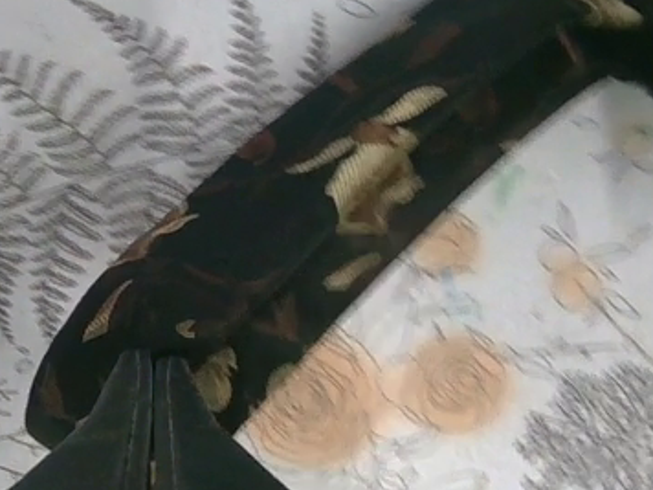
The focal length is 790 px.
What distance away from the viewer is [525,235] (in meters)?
0.231

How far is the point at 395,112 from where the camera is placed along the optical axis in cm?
18.7

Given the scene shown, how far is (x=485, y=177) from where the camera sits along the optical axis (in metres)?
0.212

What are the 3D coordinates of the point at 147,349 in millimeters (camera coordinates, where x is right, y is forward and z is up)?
(-35, 151, -20)

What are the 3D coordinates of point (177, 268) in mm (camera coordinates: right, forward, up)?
(-31, 160, -5)

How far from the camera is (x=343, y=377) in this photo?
0.224 metres

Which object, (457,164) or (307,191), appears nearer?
(307,191)

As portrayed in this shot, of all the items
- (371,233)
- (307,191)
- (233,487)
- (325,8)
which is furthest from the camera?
(325,8)

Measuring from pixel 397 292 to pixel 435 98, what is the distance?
58 millimetres

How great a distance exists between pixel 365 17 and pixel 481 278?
0.078m

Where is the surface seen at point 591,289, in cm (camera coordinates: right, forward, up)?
(7.1, 23.4, -1.2)

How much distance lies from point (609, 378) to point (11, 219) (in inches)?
6.78

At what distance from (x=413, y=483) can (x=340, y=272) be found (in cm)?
7.2

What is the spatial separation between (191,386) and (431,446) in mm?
122

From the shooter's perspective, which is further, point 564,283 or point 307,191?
point 564,283

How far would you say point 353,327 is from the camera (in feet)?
0.735

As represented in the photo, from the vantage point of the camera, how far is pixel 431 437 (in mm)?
229

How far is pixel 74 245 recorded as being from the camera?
0.692ft

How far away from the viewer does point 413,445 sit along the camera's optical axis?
0.229 metres

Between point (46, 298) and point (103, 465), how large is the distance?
13.3 centimetres

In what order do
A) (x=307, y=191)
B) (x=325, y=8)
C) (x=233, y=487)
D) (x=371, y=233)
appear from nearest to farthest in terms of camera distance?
(x=233, y=487) → (x=307, y=191) → (x=371, y=233) → (x=325, y=8)

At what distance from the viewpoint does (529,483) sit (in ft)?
0.768
